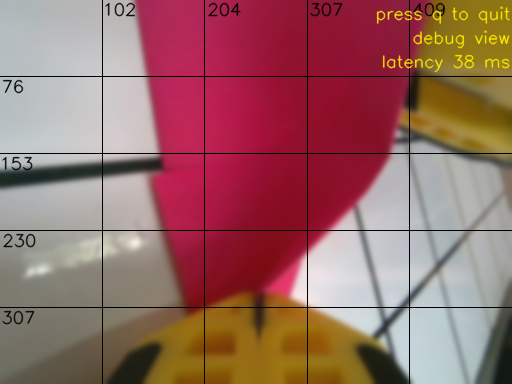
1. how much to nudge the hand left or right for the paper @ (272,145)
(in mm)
right: 5 mm
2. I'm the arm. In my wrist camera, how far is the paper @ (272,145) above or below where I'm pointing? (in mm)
up: 35 mm
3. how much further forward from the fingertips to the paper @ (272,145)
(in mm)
47 mm
